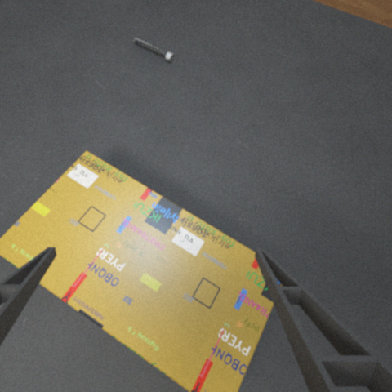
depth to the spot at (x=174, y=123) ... 12.2 inches
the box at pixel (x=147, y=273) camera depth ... 7.7 inches
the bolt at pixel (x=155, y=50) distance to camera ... 13.7 inches
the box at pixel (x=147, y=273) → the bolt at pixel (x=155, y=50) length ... 11.0 inches
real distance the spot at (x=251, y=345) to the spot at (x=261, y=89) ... 11.4 inches
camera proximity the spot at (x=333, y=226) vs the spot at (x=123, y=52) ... the spot at (x=333, y=226)
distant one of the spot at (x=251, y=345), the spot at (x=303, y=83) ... the spot at (x=303, y=83)
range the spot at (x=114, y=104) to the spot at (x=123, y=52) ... 3.5 inches
